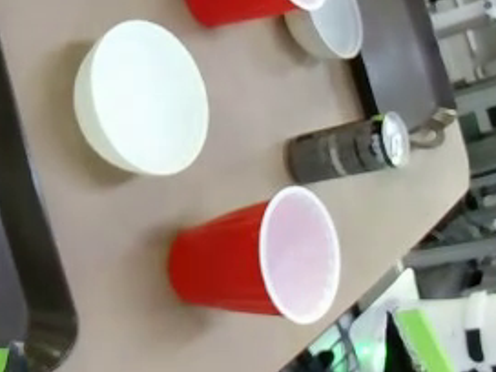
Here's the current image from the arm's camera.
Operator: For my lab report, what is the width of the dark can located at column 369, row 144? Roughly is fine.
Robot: around 46 millimeters
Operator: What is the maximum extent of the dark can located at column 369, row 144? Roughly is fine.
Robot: around 122 millimeters
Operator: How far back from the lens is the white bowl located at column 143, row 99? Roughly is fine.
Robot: around 460 millimeters
